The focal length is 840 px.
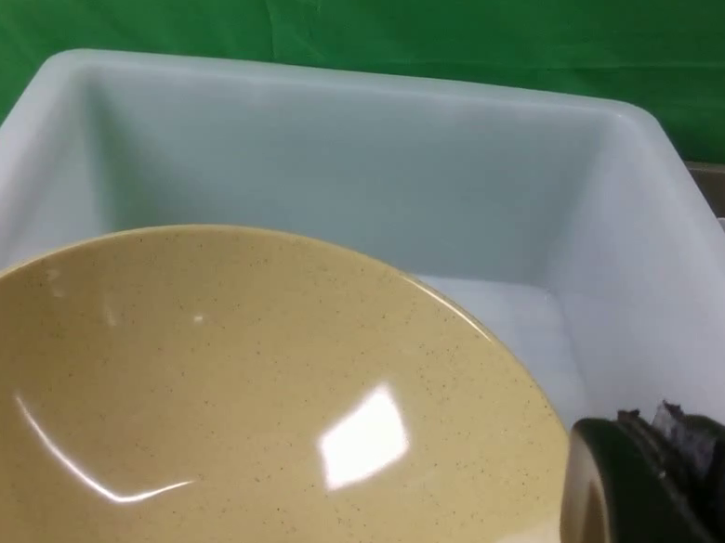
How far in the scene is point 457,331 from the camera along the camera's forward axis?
1.067ft

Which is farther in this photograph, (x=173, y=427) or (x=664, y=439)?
(x=173, y=427)

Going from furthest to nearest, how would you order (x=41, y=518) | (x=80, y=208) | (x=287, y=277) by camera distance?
(x=80, y=208) > (x=287, y=277) > (x=41, y=518)

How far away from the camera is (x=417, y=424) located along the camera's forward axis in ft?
1.083

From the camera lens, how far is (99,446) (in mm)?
318

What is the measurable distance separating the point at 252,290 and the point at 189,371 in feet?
0.137

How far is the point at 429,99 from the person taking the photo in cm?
55.5

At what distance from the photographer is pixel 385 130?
1.853 ft

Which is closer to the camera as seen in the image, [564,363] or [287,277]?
[287,277]

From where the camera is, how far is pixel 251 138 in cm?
56.7

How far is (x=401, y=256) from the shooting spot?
0.626 metres

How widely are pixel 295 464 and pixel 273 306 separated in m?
0.065

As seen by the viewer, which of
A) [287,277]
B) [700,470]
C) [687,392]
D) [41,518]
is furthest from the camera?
[687,392]

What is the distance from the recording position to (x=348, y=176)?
0.586 m

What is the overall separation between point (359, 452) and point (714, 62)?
41.6 centimetres

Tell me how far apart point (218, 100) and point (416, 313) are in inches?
10.89

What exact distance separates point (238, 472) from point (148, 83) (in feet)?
1.002

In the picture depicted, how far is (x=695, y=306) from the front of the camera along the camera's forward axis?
1.450 feet

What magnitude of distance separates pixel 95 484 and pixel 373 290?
5.13 inches

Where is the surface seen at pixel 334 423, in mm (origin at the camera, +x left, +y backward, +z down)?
(12, -342, 62)

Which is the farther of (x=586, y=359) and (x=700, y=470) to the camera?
(x=586, y=359)

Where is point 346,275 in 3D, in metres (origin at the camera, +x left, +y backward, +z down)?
(0.007, -0.343, 0.002)

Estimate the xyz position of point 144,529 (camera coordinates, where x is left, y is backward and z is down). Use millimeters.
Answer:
(81, -309, 96)
